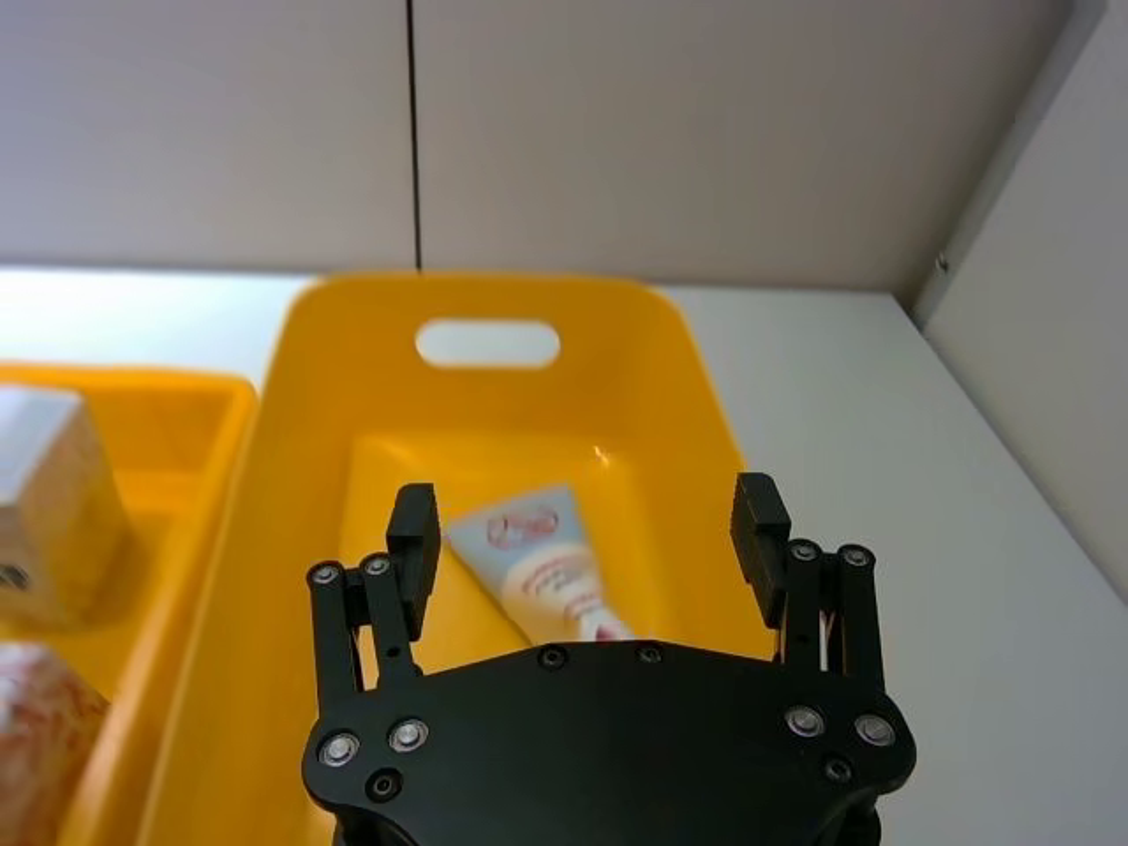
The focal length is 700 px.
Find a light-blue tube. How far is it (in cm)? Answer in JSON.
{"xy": [533, 557], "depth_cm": 34.3}
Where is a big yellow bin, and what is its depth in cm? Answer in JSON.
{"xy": [487, 305], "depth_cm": 37.2}
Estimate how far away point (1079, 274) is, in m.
0.47
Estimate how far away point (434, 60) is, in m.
0.45
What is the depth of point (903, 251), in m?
0.58
